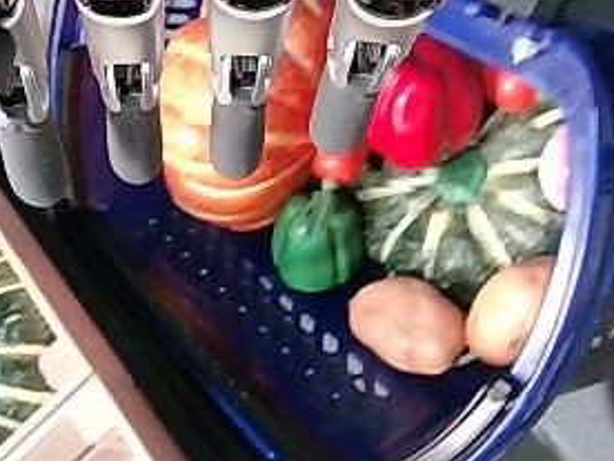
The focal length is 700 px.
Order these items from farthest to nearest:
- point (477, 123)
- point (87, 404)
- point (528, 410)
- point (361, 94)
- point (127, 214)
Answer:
1. point (127, 214)
2. point (477, 123)
3. point (87, 404)
4. point (528, 410)
5. point (361, 94)

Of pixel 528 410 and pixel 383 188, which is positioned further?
pixel 383 188

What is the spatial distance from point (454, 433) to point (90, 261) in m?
0.337

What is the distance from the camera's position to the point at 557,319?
1.149ft

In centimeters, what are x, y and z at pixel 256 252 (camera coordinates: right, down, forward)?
(-4.5, 2.1, 64.8)

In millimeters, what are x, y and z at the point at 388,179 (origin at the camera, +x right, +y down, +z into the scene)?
(63, -38, 602)

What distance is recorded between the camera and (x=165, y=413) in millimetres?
471

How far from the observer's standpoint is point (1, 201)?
0.584 m

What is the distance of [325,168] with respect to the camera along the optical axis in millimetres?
586

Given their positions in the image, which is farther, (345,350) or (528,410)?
(345,350)

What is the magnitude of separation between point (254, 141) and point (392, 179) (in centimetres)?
42.6

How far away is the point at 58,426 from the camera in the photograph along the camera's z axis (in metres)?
0.466

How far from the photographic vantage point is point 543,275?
50.4cm

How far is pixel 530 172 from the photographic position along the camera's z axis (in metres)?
0.541

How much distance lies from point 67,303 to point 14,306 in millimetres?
45

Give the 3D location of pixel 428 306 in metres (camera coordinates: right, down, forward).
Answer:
(0.089, 0.058, 0.548)

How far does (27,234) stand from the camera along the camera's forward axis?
22.23 inches

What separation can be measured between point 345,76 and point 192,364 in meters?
0.382

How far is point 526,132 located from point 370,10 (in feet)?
1.383

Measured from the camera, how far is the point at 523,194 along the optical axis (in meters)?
0.544

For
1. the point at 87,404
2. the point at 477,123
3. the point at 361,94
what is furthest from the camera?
the point at 477,123

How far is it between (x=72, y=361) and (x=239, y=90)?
0.358 meters
